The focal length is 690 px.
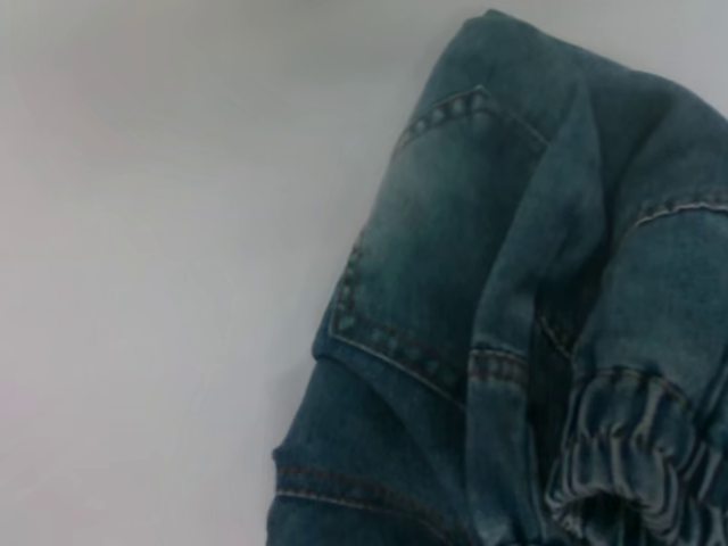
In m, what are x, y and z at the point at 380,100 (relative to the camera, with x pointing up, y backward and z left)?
(0.075, -0.299, -0.004)

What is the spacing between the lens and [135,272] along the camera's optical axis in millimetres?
268

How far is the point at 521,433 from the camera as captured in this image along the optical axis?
0.21 metres

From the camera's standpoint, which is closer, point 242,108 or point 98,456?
point 98,456

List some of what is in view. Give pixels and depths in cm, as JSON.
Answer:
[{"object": "shorts", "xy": [499, 296], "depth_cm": 21.9}, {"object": "puckered waist", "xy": [637, 455], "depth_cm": 19.4}]

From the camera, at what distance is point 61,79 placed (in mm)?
289

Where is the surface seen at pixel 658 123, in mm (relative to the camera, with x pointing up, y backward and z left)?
(57, -262, -108)

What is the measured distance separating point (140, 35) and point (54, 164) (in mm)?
67

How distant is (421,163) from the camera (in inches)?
9.80

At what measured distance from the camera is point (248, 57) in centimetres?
29.9

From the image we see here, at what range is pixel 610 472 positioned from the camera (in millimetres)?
194

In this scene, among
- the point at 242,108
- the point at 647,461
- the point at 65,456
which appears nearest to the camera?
the point at 647,461

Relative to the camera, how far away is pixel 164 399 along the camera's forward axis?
25.7 centimetres

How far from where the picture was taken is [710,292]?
22.4 cm

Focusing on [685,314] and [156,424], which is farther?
[156,424]

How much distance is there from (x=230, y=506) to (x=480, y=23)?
20.8 centimetres

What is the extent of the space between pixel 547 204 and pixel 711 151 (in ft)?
0.23
